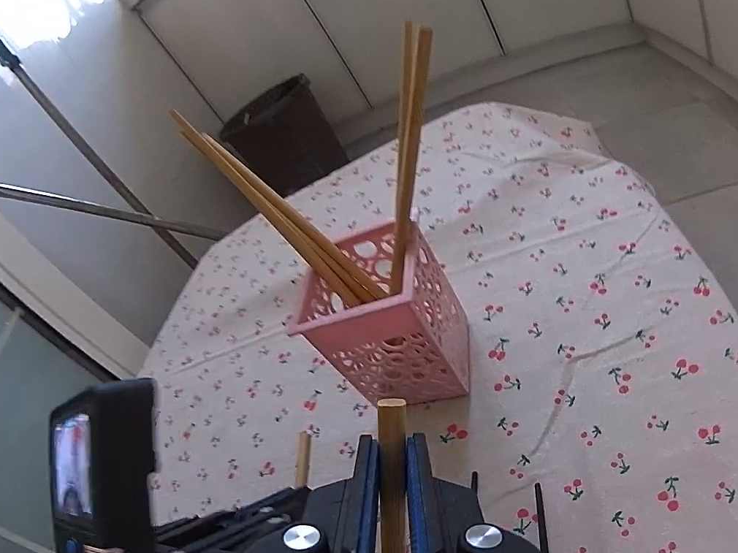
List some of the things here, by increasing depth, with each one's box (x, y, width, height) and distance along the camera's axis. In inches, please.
pink plastic basket: [288, 222, 181, 182]; 10.0 in
black trash bin: [220, 74, 129, 122]; 36.4 in

